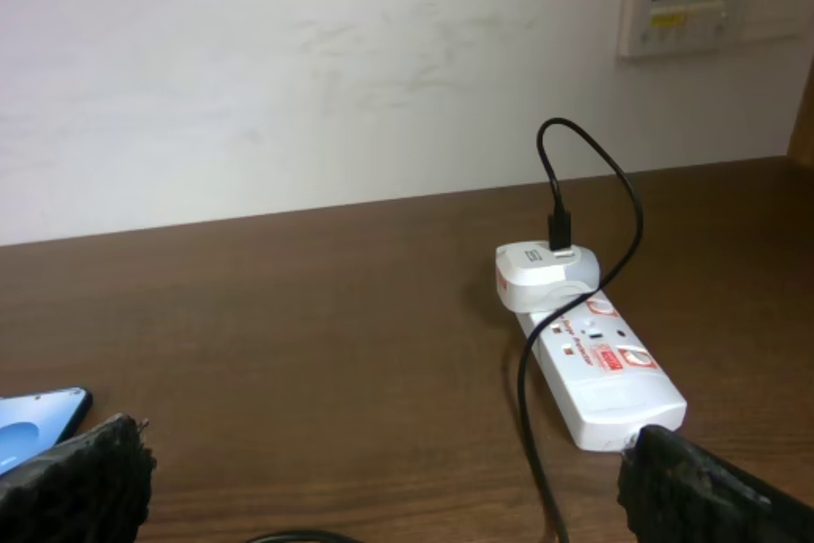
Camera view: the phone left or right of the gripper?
left
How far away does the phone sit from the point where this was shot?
33.5 centimeters
